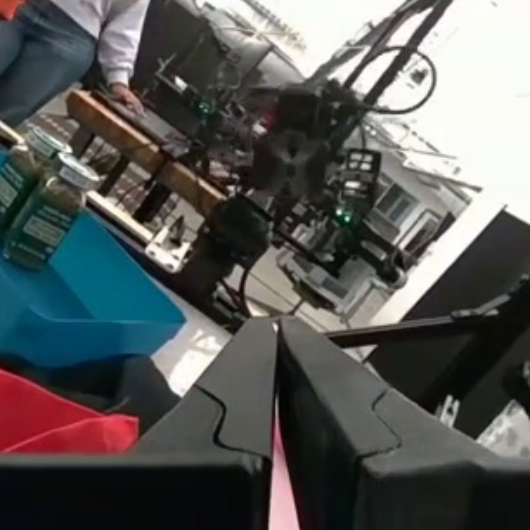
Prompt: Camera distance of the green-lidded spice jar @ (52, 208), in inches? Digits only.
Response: 20.5

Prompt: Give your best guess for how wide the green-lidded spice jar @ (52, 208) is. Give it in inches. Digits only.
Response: 1.8

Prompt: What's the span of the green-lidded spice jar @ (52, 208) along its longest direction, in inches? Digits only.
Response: 4.5

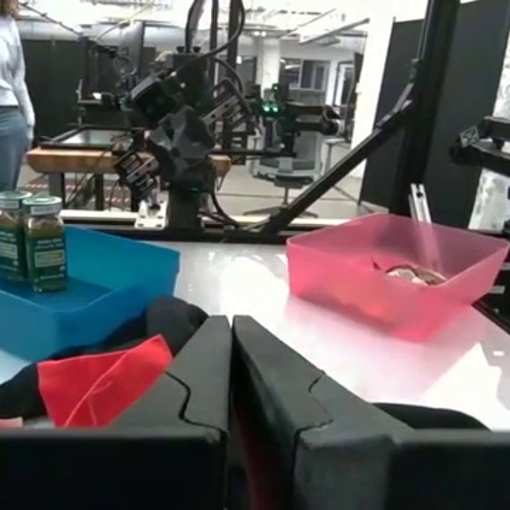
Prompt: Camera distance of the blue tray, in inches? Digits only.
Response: 21.9

